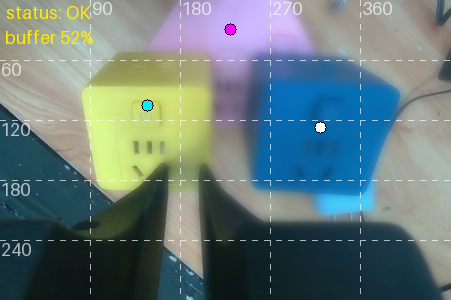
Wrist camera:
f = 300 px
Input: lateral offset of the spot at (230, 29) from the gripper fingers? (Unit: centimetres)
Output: Approximately 2.6 centimeters to the right.
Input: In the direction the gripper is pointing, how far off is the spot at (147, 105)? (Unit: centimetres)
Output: Still 1.2 centimeters.
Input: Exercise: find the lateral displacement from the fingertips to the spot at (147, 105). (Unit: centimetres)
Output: Estimate: 1.5 centimeters to the left.
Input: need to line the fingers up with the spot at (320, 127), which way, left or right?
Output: Right, as far as I can tell.
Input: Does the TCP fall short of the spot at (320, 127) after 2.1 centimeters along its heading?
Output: Nope.
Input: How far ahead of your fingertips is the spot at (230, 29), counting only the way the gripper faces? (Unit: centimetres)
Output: Roughly 8.0 centimeters ahead of the tips.
